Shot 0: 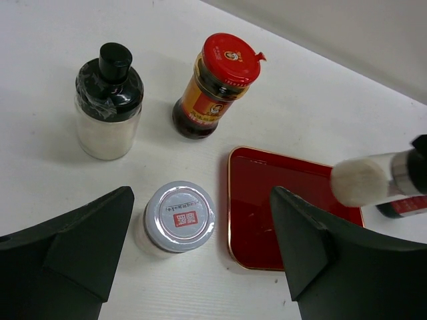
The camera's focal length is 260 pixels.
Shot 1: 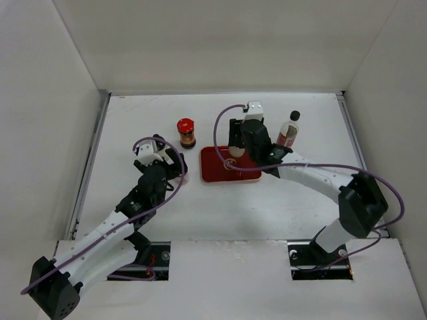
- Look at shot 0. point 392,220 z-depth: 47 cm
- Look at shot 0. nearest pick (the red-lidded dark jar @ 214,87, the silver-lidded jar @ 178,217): the silver-lidded jar
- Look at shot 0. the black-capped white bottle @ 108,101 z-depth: 22 cm
